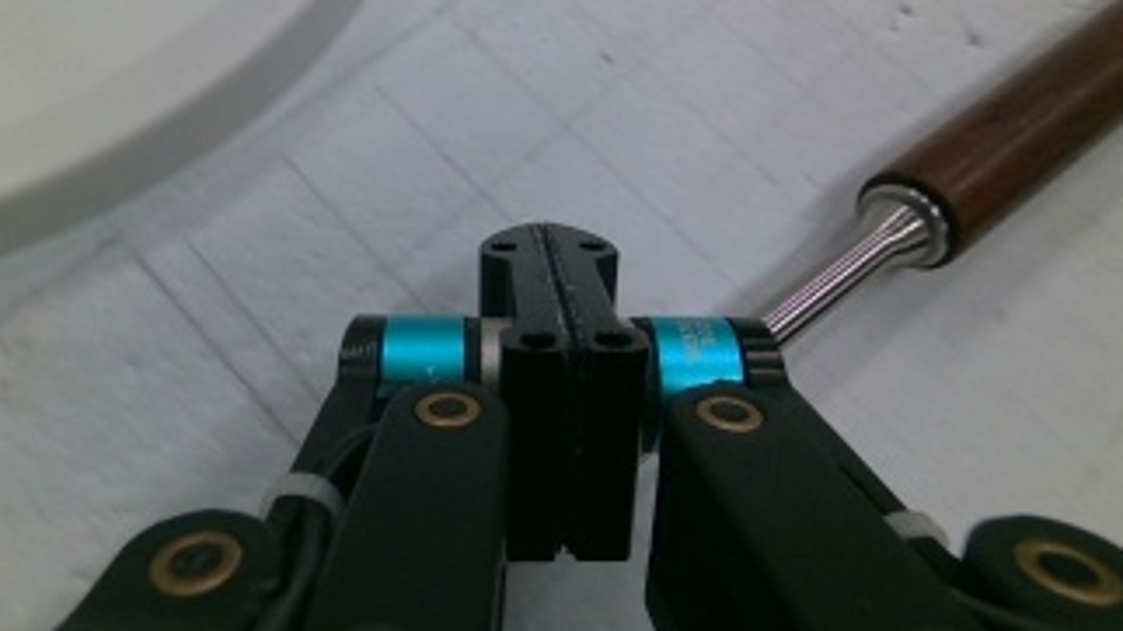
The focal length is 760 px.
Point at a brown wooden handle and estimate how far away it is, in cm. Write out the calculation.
Location: (978, 165)
Endpoints: (1034, 64), (1092, 142)
Span in the image = sqrt((1092 - 1034)^2 + (142 - 64)^2) = 97 px
Real span ≈ 1.7 cm
Depth = focal length * real span / span in the image = 760 * 1.7 / 97 = 13.3 cm
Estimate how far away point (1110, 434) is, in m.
0.119
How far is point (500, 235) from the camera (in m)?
0.096
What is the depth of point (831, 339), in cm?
11.9
